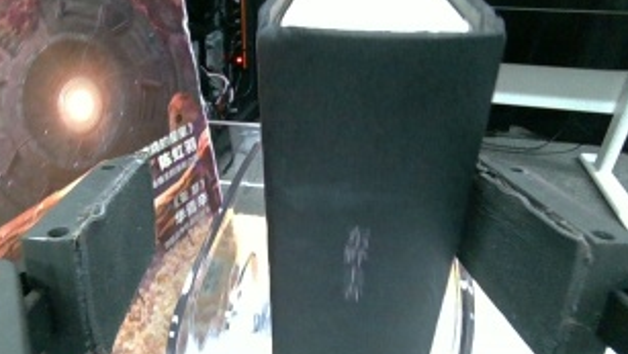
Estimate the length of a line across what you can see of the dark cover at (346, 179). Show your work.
Actual size ≈ 3.4 cm
Opposite edges: (266, 178), (468, 182)
Apparent size = √((468 - 266)² + (182 - 178)²) = 202 px
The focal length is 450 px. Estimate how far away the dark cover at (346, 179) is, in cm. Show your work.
Depth = focal length · actual size / apparent size = 450 · 3.4 / 202 = 7.6 cm
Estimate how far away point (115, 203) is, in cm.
7.9
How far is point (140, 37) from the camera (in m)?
0.197
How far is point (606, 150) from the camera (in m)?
1.600
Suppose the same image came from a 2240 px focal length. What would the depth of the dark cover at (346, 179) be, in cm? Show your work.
Depth = focal length · actual size / apparent size = 2240 · 3.4 / 202 = 37.7 cm
